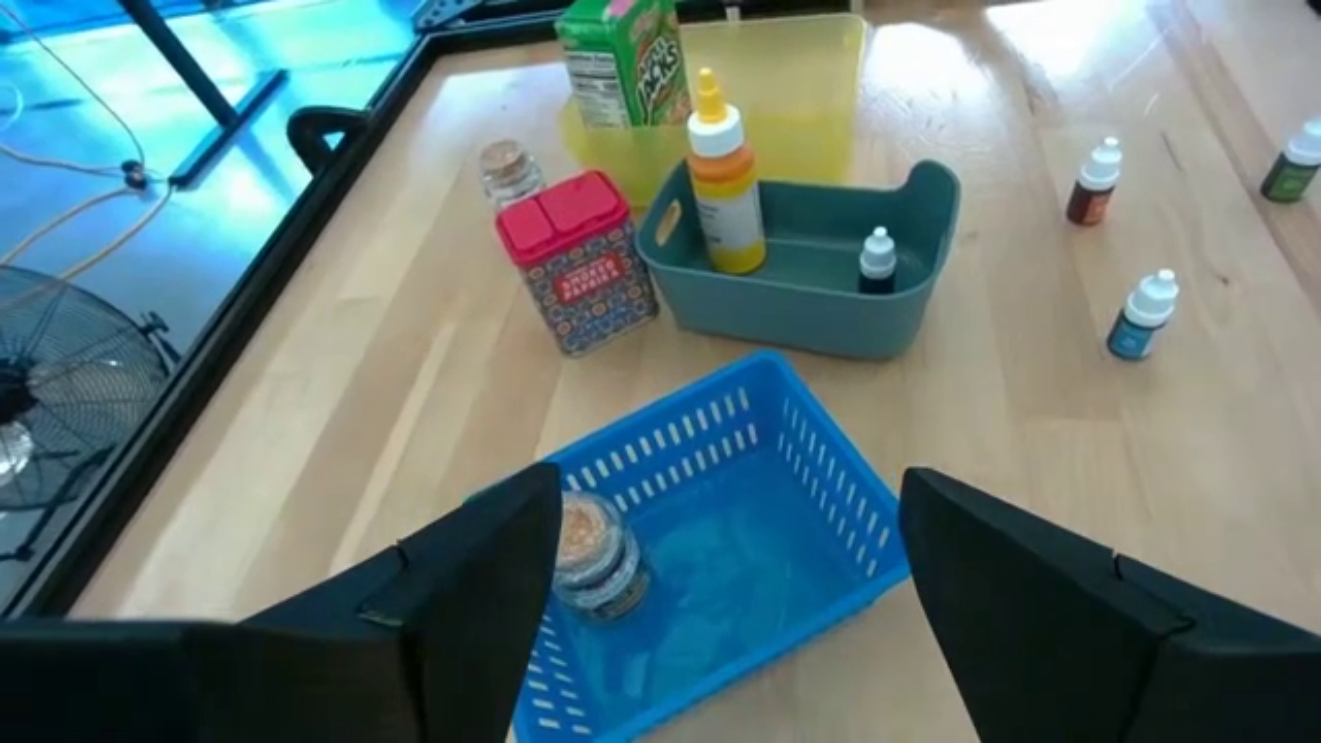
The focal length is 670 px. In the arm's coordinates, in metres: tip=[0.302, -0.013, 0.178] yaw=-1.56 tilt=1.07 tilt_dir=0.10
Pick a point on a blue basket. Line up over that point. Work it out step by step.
Blue basket: at (711, 514)
Where the gripper would land: below the image
Error right in the image ≈ -0.021 m
Error up in the image ≈ 0.097 m
Image right, in the arm's axes = (cos(yaw), sin(yaw)) = (cos(-1.56), sin(-1.56)) = (0.011, -1.000)
Image up, in the arm's axes = (-sin(yaw), cos(yaw)) = (1.000, 0.011)
Move = error right · image right + error up · image up = -0.021 · (0.011, -1.000) + 0.097 · (1.000, 0.011) = (0.097, 0.022) m
New position = tip + move = (0.302, -0.013) + (0.097, 0.022) = (0.399, 0.009) m
Distance to move = √(0.097² + 0.022²) = 0.099 m
Lined up to begin with (within 0.02 m)? 0.099 ≥ 0.02, so no
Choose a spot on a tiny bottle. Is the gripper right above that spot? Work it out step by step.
Tiny bottle: at (878, 261)
Where the gripper would land: below the image
Error right in the image ≈ 0.075 m
Error up in the image ≈ 0.209 m
Image right, in the arm's axes = (cos(yaw), sin(yaw)) = (cos(-1.56), sin(-1.56)) = (0.011, -1.000)
Image up, in the arm's axes = (-sin(yaw), cos(yaw)) = (1.000, 0.011)
Move = error right · image right + error up · image up = 0.075 · (0.011, -1.000) + 0.209 · (1.000, 0.011) = (0.210, -0.073) m
New position = tip + move = (0.302, -0.013) + (0.210, -0.073) = (0.512, -0.086) m
Distance to move = √(0.210² + (-0.073)²) = 0.222 m
Lined up (within 0.02 m)? 0.222 ≥ 0.02, so no
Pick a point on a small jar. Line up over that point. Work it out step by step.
Small jar: at (589, 558)
Where the gripper would land: below the image
Error right in the image ≈ -0.062 m
Error up in the image ≈ 0.056 m
Image right, in the arm's axes = (cos(yaw), sin(yaw)) = (cos(-1.56), sin(-1.56)) = (0.011, -1.000)
Image up, in the arm's axes = (-sin(yaw), cos(yaw)) = (1.000, 0.011)
Move = error right · image right + error up · image up = -0.062 · (0.011, -1.000) + 0.056 · (1.000, 0.011) = (0.055, 0.063) m
New position = tip + move = (0.302, -0.013) + (0.055, 0.063) = (0.357, 0.050) m
Distance to move = √(0.055² + 0.063²) = 0.084 m
Lined up to begin with (within 0.02 m)? 0.084 ≥ 0.02, so no
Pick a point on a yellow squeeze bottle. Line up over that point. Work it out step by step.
Yellow squeeze bottle: at (719, 176)
Where the gripper would land: below the image
Error right in the image ≈ 0.001 m
Error up in the image ≈ 0.249 m
Image right, in the arm's axes = (cos(yaw), sin(yaw)) = (cos(-1.56), sin(-1.56)) = (0.011, -1.000)
Image up, in the arm's axes = (-sin(yaw), cos(yaw)) = (1.000, 0.011)
Move = error right · image right + error up · image up = 0.001 · (0.011, -1.000) + 0.249 · (1.000, 0.011) = (0.249, 0.002) m
New position = tip + move = (0.302, -0.013) + (0.249, 0.002) = (0.551, -0.011) m
Distance to move = √(0.249² + 0.002²) = 0.249 m
Lined up to begin with (within 0.02 m)? 0.249 ≥ 0.02, so no
